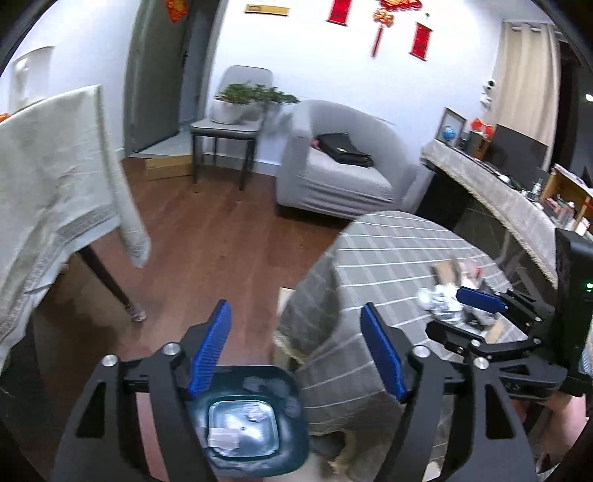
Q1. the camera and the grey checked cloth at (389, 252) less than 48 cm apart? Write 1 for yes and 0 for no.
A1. 1

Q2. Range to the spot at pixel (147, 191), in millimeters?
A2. 1246 mm

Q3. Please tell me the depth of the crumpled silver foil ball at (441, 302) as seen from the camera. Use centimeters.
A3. 24.2 cm

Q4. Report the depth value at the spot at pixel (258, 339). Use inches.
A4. 28.5 in

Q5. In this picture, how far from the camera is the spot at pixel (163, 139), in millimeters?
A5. 2096 mm

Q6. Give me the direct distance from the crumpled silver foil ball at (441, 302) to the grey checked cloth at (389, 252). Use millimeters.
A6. 126 mm

